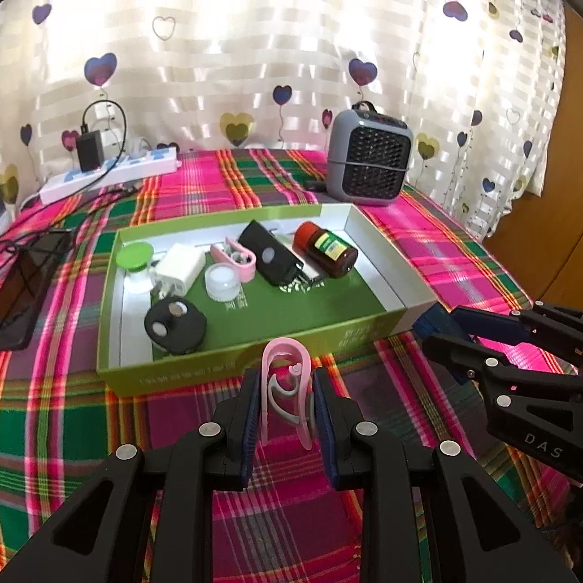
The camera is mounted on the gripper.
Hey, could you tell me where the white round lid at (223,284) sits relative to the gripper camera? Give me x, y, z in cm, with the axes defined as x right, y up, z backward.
-4.5, 1.5, -20.1
